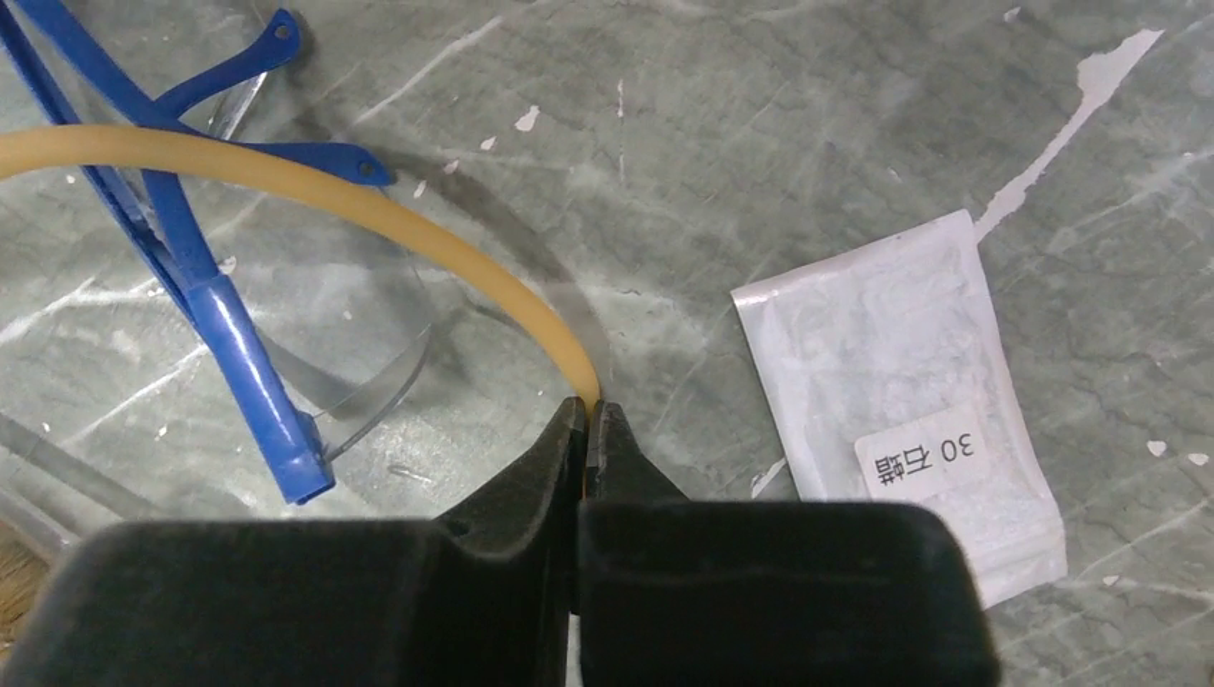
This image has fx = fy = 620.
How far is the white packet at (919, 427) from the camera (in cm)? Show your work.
Physical size ≈ 5.7 cm
Edge pixels: (793, 470), (1015, 395)
Apparent size = √((1015 - 793)² + (470 - 395)²) = 234 px
Distance = focal length × physical size / apparent size = 620 × 5.7 / 234 = 15.1 cm
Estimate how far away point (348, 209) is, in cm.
11.9
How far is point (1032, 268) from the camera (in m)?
0.148
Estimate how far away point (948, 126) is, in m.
0.145
